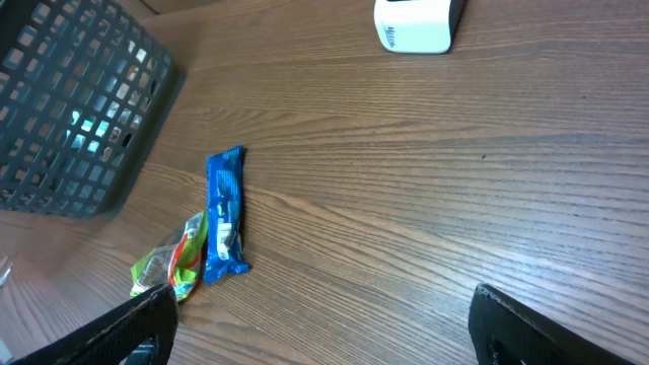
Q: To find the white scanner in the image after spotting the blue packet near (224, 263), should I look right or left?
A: Right.
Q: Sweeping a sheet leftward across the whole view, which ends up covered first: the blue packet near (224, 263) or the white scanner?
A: The white scanner.
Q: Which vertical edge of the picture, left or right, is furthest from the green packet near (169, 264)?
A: Right.
